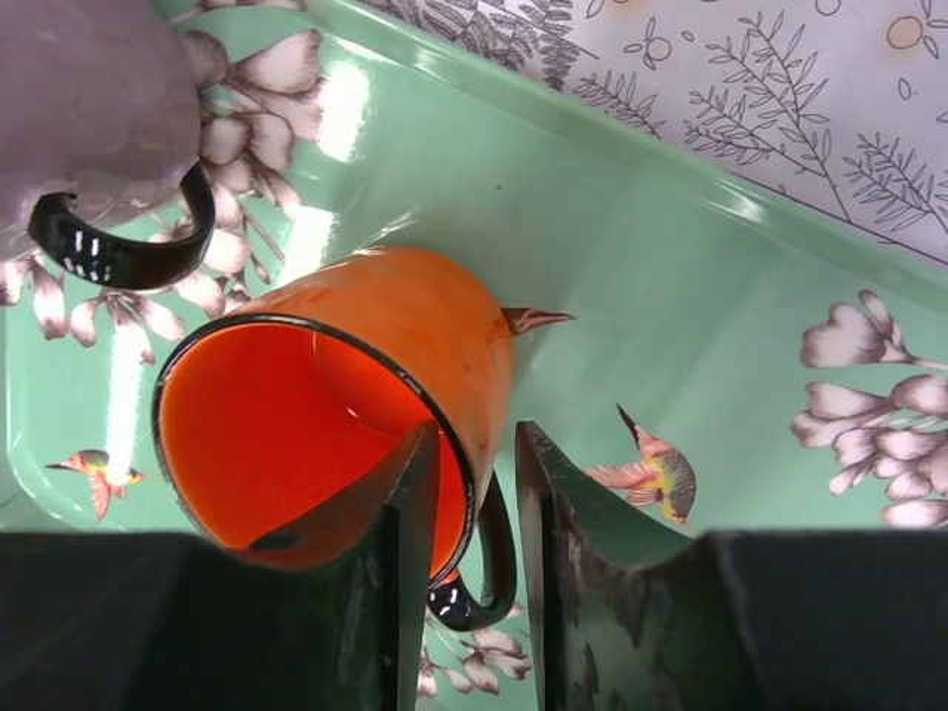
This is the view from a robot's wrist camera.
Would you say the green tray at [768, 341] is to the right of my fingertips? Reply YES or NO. YES
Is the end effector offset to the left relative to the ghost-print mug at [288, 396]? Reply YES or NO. NO
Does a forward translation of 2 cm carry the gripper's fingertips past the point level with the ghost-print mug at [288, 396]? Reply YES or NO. NO
